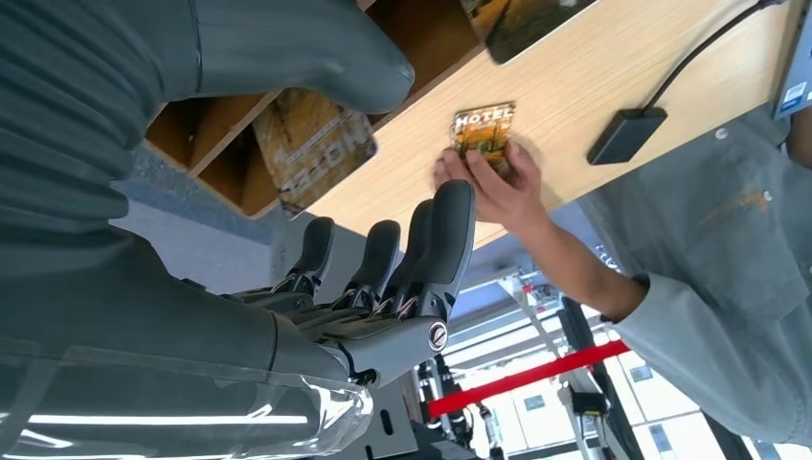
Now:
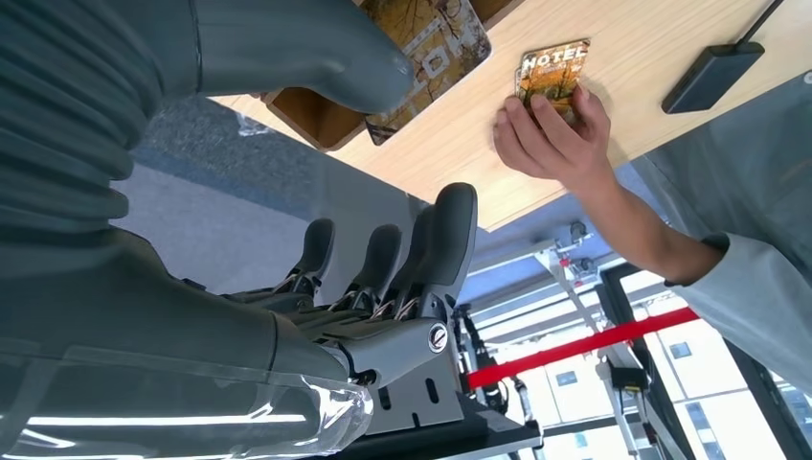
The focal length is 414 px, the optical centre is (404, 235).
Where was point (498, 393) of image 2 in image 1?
[463, 420]
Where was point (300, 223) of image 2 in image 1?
[263, 249]
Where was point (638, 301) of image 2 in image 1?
[597, 326]
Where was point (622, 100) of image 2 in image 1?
[551, 152]
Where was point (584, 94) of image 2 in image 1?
[514, 148]
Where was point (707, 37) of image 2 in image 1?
[617, 103]
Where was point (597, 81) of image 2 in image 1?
[525, 137]
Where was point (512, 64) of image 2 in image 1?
[446, 121]
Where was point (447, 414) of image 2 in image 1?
[401, 446]
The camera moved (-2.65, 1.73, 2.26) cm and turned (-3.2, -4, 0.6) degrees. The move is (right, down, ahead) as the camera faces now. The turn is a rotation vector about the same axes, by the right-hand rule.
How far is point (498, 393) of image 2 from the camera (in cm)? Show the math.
Match in image 1: (463, 420)
Lens distortion: small
Corrected for the turn = (463, 420) rotated by (3.2, 4, -0.6) degrees = (493, 394)
Parallax in x = 493 − 498 = -5 px, too small to triangulate
Depth ≈ 272.7 cm
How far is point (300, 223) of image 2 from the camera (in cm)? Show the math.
Match in image 1: (263, 249)
Lens distortion: small
Corrected for the turn = (263, 249) rotated by (3.2, 4, -0.6) degrees = (295, 227)
Parallax in x = 295 − 300 = -5 px, too small to triangulate
Depth ≈ 189.0 cm
